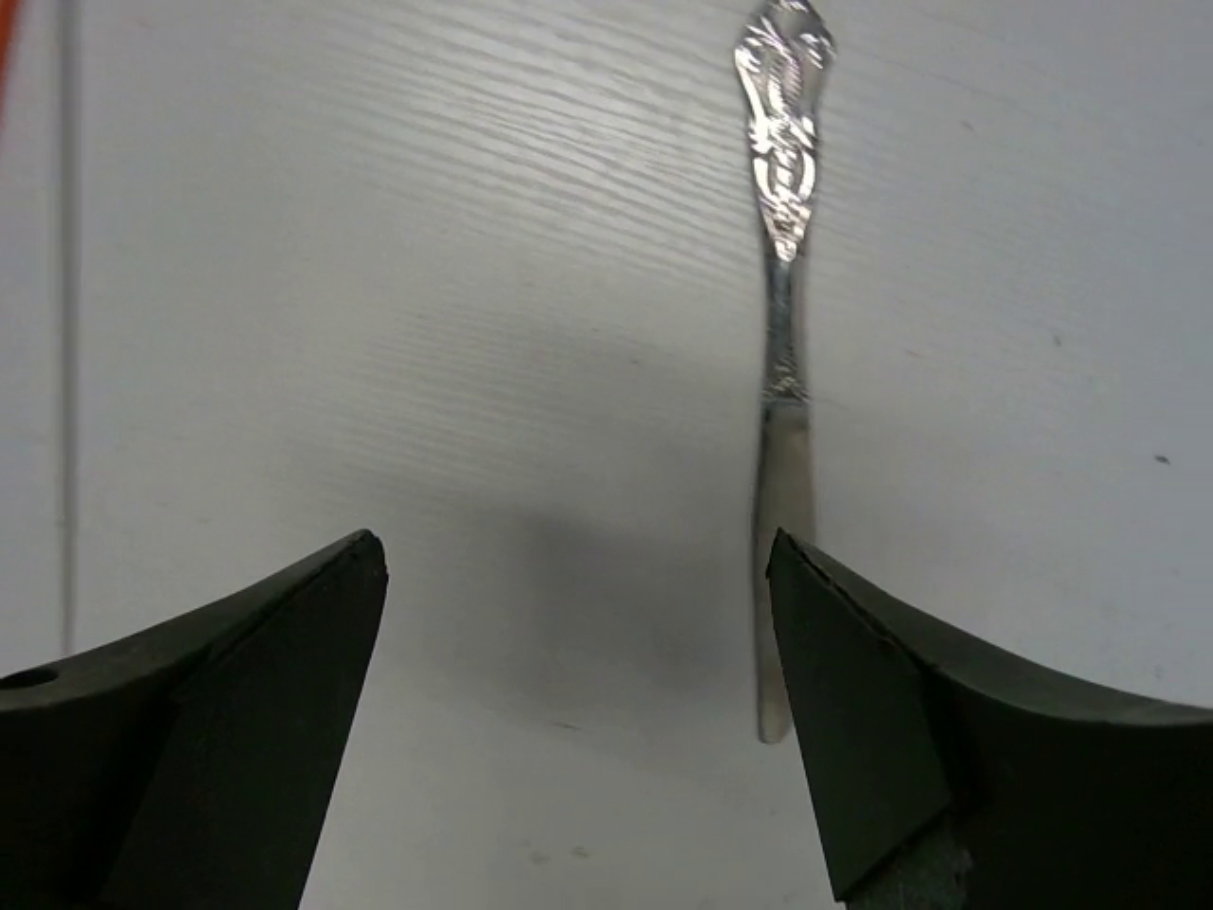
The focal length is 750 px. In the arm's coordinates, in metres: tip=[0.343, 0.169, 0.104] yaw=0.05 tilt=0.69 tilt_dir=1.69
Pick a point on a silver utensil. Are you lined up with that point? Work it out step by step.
Silver utensil: pixel (785, 48)
Spot straight below the gripper: (603, 464)
Gap right in the image: about 0.050 m
Gap up in the image: about 0.121 m
Image right, in the arm's axes = (cos(yaw), sin(yaw)) = (cos(0.05), sin(0.05)) = (0.999, 0.050)
Image up, in the arm's axes = (-sin(yaw), cos(yaw)) = (-0.050, 0.999)
Move = gap right * image right + gap up * image up = 0.050 * (0.999, 0.050) + 0.121 * (-0.050, 0.999) = (0.044, 0.123) m
Target = tip + move = (0.343, 0.169) + (0.044, 0.123) = (0.387, 0.292) m
Length of the move = sqrt(0.044^2 + 0.123^2) = 0.131 m
Lined up (within 0.02 m)? 0.131 >= 0.02, so no
